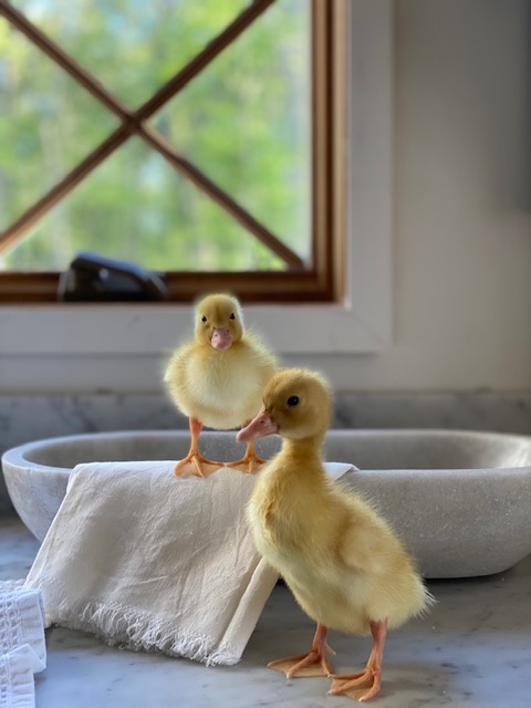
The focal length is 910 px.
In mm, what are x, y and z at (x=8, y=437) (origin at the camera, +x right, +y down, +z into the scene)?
(-348, 113, 1231)

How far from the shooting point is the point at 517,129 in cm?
126

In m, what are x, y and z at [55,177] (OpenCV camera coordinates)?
(-0.34, -0.28, 1.46)

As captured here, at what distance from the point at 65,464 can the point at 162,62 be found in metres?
0.70

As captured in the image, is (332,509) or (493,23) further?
(493,23)

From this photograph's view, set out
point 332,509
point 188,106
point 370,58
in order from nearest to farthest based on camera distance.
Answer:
point 332,509 < point 370,58 < point 188,106

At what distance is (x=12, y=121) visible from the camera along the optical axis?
146cm

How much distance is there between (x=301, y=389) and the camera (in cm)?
65

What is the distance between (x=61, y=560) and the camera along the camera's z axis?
31.5 inches

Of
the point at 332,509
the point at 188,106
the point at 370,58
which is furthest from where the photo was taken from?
the point at 188,106

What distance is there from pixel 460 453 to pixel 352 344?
0.74 feet

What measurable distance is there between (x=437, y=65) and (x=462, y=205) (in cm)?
19

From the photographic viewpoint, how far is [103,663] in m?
0.71

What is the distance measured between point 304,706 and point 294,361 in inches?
26.6

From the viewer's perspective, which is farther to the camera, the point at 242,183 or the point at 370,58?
the point at 242,183

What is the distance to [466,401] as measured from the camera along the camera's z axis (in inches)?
49.1

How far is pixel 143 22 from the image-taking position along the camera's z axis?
4.73ft

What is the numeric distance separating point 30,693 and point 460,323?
82 centimetres

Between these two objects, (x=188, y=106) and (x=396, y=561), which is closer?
(x=396, y=561)

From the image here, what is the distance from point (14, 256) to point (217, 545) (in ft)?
2.71

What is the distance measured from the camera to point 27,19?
141 centimetres

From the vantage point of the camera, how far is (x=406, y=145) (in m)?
1.26

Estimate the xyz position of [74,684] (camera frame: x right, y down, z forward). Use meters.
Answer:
(-0.14, 0.24, 0.67)
